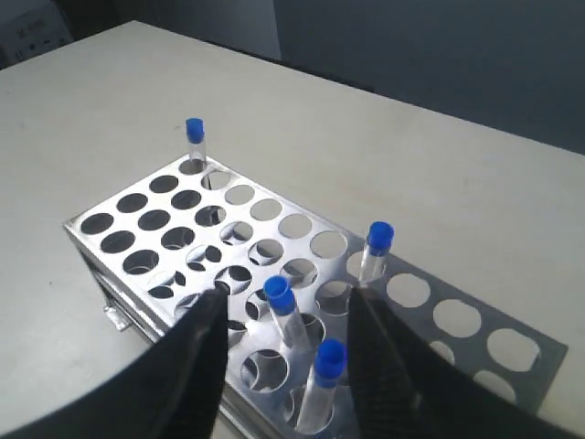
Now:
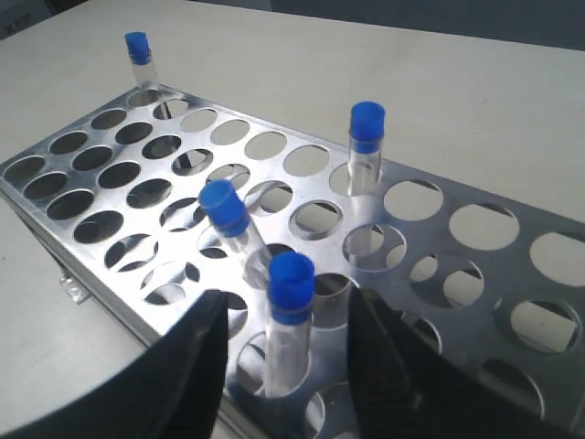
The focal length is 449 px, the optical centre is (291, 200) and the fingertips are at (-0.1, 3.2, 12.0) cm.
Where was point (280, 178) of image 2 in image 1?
[307, 258]
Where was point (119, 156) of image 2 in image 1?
[176, 221]
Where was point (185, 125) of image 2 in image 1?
[228, 198]
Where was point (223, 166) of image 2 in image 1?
[262, 240]
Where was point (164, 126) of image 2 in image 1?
[211, 196]
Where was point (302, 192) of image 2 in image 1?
[324, 272]
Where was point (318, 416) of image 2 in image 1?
out of view
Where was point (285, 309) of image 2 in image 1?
[324, 378]
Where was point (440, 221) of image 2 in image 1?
[427, 310]
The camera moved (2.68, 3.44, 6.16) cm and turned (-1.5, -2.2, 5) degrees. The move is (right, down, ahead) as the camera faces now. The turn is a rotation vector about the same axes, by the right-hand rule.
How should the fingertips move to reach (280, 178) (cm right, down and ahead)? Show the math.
Same point in image 1: (307, 258)
Lens distortion: small
With the camera's turn undone = (307, 258) rotated by (1.5, 2.2, -5) degrees = (329, 244)
Disparity in y = 244 - 178 = 66 px
Pixels from centre = 244 - 200 = 44 px
Depth = (focal length × move down - pixels from centre × move ahead) / disparity = (449 × 3.44 - 44 × 6.16) / 66 = (1544.56 - 271.04) / 66 = 1273.52 / 66 = 19.3 cm
Right of the camera = (x - centre x) × depth / focal length = (280 - 291) × 19.3 / 449 = -0.5 cm
Down from the camera = (y - centre y) × depth / focal length = (178 - 200) × 19.3 / 449 = -0.9 cm
Offset = (right, down, depth) - fingertips = (-0.5, -0.9, 19.3) - (-0.1, 3.2, 12.0) = (-0.4, -4.1, 7.3) cm
Would the fingertips close on that exact spot? no
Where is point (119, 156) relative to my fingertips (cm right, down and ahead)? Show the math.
Same point in image 1: (176, 221)
Lens distortion: small
With the camera's turn undone = (176, 221) rotated by (1.5, 2.2, -5) degrees = (196, 218)
Disparity in x = 196 - 119 = 77 px
Pixels from centre = 196 - 291 = -95 px
Depth = (focal length × move right - pixels from centre × move ahead) / disparity = (449 × 2.68 - (-95) × 6.16) / 77 = (1203.32 - (-585.2)) / 77 = 1788.52 / 77 = 23.2 cm
Right of the camera = (x - centre x) × depth / focal length = (119 - 291) × 23.2 / 449 = -8.9 cm
Down from the camera = (y - centre y) × depth / focal length = (156 - 200) × 23.2 / 449 = -2.3 cm
Offset = (right, down, depth) - fingertips = (-8.9, -2.3, 23.2) - (-0.1, 3.2, 12.0) = (-8.8, -5.5, 11.2) cm
Would the fingertips close on that exact spot? no
